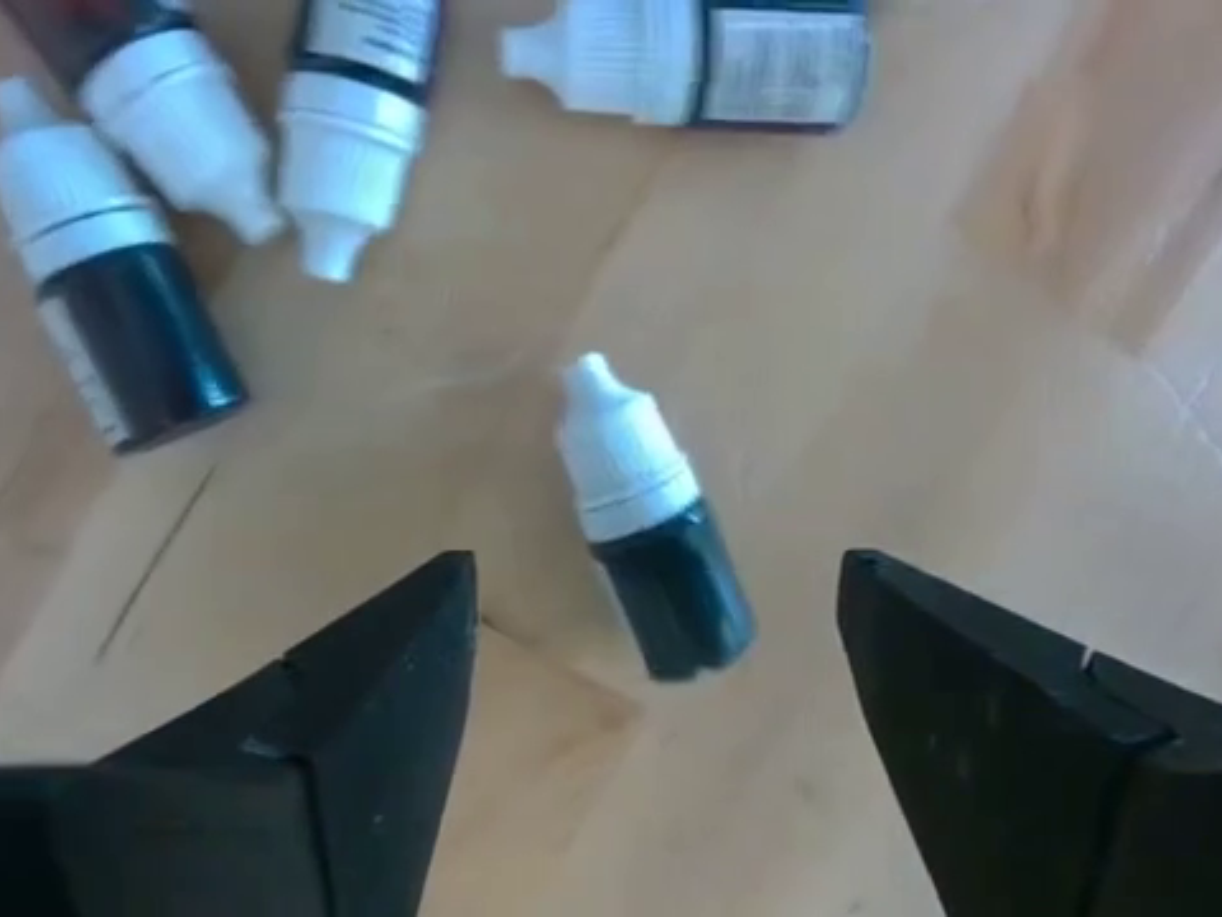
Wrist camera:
1. To reach the white dropper cap at pixel 612,52 in this image, which way should the dark bottle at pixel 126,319 go vertically? Return JSON.
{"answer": "up"}
2. The white dropper cap at pixel 612,52 doesn't move. Which way, right or left, does the dark bottle need to travel in the image to reach it? Return JSON.
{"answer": "right"}
3. Is the dark bottle too wide to be grasped by fingers that can open only to 2 inches? Return JSON.
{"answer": false}
